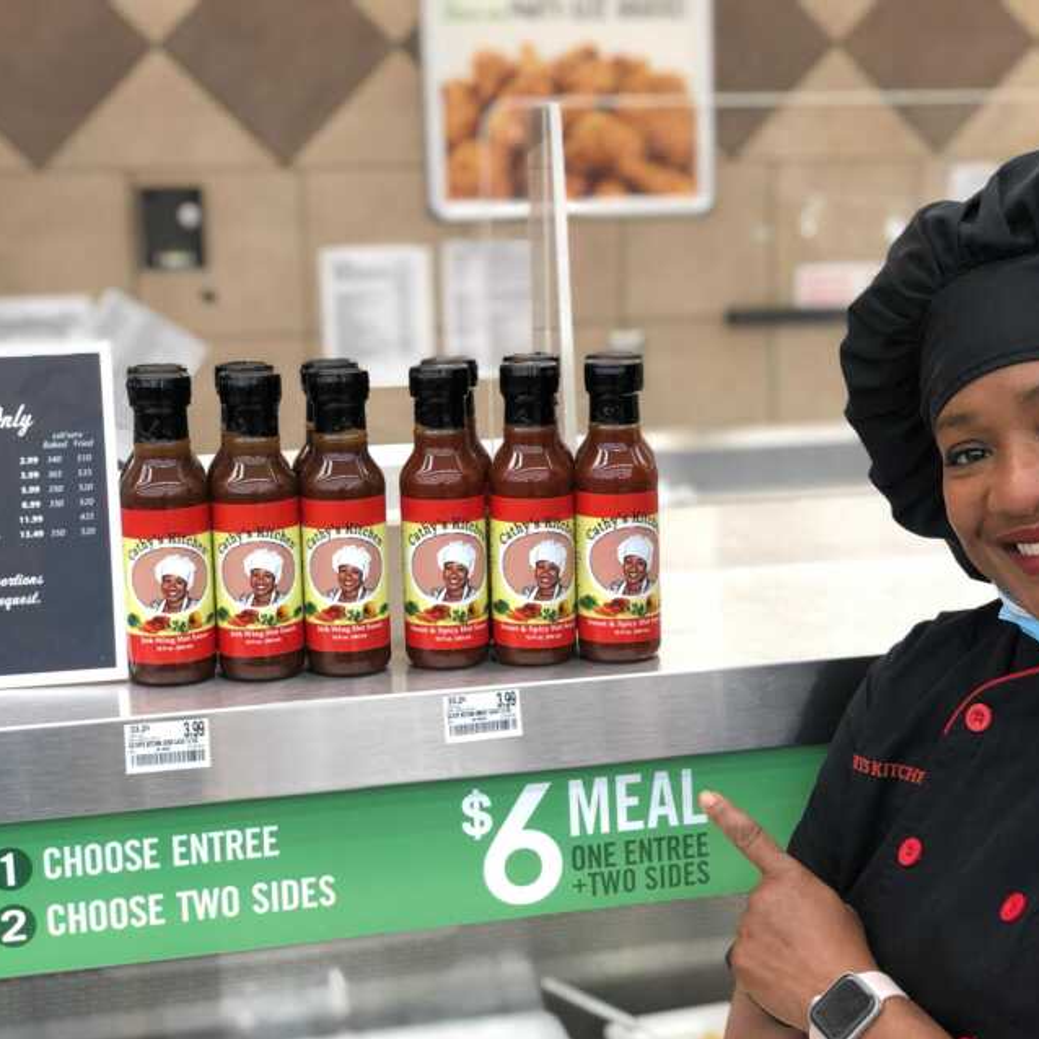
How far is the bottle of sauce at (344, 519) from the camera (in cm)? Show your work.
Edge pixels: (336, 364), (350, 677)
Actual size ~ 27.4 cm
Size in the image = sqrt((350 - 336)**2 + (677 - 364)**2) = 313 px
Focal length ~ 1760 px
Distance from the camera = focal length * actual size / size in the image = 1760 * 27.4 / 313 = 154.1 cm
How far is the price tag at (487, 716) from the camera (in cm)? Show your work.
Edge pixels: (442, 720), (522, 711)
Actual size ~ 7.0 cm
Size in the image = sqrt((522 - 442)**2 + (720 - 711)**2) = 81 px
Distance from the camera = focal length * actual size / size in the image = 1760 * 7.0 / 81 = 152.1 cm
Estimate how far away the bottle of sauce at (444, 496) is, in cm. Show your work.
Edge pixels: (444, 359), (444, 671)
Actual size ~ 27.6 cm
Size in the image = 671 - 359 = 312 px
Distance from the camera = focal length * actual size / size in the image = 1760 * 27.6 / 312 = 155.7 cm
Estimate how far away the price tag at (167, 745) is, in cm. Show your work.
Edge pixels: (123, 750), (211, 742)
Actual size ~ 7.4 cm
Size in the image = sqrt((211 - 123)**2 + (750 - 742)**2) = 88 px
Distance from the camera = focal length * actual size / size in the image = 1760 * 7.4 / 88 = 148.0 cm
